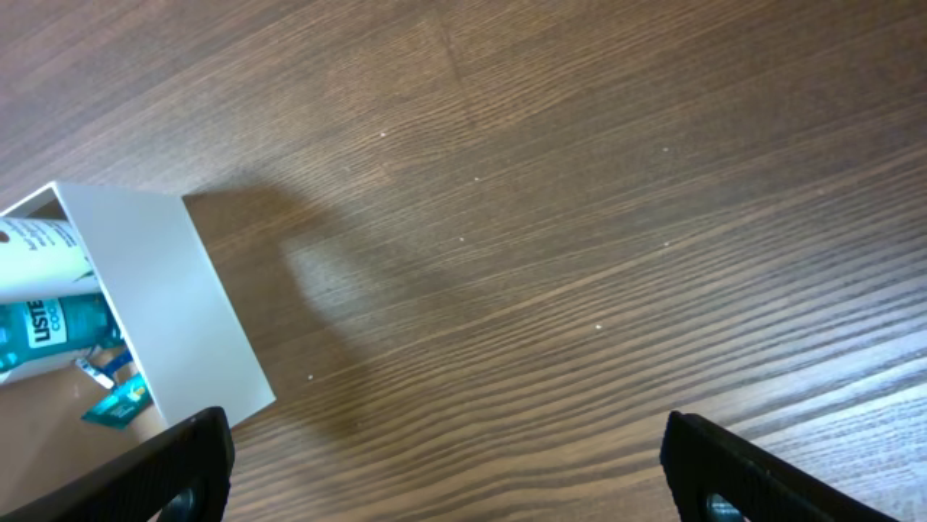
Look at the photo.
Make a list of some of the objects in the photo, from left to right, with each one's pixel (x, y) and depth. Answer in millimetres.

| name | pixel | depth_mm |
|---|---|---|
| teal mouthwash bottle | [32, 329] | 298 |
| white bottle | [39, 258] | 269 |
| teal packet | [120, 406] | 373 |
| white box | [181, 329] | 317 |

